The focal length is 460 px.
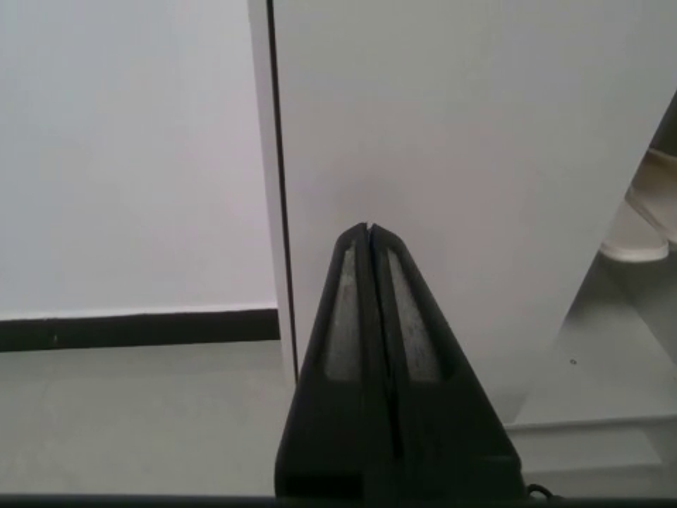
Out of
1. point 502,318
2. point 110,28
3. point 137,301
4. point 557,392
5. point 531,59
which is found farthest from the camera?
point 137,301

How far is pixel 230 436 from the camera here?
64.6 cm

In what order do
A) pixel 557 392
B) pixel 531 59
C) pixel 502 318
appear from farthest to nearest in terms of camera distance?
pixel 557 392 > pixel 502 318 > pixel 531 59

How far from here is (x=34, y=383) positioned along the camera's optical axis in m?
0.698

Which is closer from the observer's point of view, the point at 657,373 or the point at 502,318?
the point at 502,318

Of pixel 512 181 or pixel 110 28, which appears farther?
pixel 110 28

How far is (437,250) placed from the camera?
1.072 feet

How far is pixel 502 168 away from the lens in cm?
29.2

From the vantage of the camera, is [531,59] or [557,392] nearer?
[531,59]

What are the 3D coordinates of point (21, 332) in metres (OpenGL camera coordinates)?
(-0.496, -0.123, -0.707)

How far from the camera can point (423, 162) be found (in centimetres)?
28.0

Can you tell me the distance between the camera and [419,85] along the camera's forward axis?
0.818ft

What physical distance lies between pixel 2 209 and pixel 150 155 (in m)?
0.219

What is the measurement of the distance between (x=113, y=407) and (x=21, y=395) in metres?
0.146

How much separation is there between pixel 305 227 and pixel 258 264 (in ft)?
1.290

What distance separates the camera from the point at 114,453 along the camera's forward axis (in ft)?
2.052

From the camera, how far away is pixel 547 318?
0.396m

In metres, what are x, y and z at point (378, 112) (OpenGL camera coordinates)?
(0.022, 0.078, -0.256)

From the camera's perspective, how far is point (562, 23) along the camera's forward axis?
9.42 inches

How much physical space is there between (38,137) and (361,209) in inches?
17.69

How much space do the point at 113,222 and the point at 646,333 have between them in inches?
29.20

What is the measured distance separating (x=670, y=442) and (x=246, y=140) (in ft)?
2.224

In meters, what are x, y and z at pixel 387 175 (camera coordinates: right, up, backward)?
(0.029, 0.048, -0.282)
